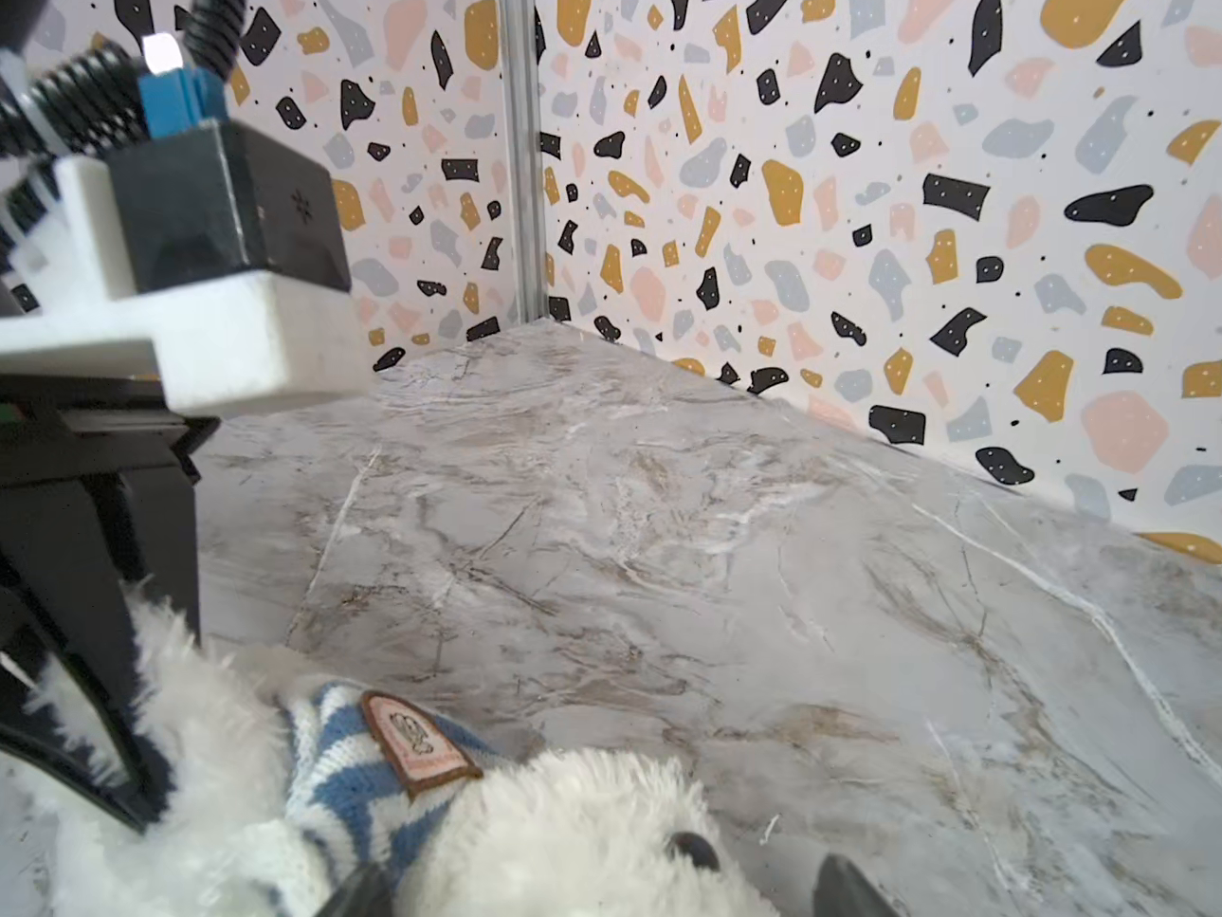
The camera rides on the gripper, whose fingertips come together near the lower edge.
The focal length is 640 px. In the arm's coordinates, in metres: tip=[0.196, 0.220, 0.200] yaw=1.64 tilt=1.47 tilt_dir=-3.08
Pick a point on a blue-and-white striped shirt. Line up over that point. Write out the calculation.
Blue-and-white striped shirt: pixel (349, 782)
Where the gripper would land: below the image
Offset right in the image ≈ -0.057 m
Offset up in the image ≈ 0.043 m
Image right, in the arm's axes = (cos(yaw), sin(yaw)) = (cos(1.64), sin(1.64)) = (-0.069, 0.998)
Image up, in the arm's axes = (-sin(yaw), cos(yaw)) = (-0.998, -0.069)
Move = offset right × image right + offset up × image up = -0.057 × (-0.069, 0.998) + 0.043 × (-0.998, -0.069) = (-0.039, -0.060) m
New position = tip + move = (0.196, 0.220) + (-0.039, -0.060) = (0.157, 0.160) m
Distance to move = √((-0.039)² + (-0.060)²) = 0.072 m
Lined up before the move (within 0.02 m)? 0.072 ≥ 0.02, so no
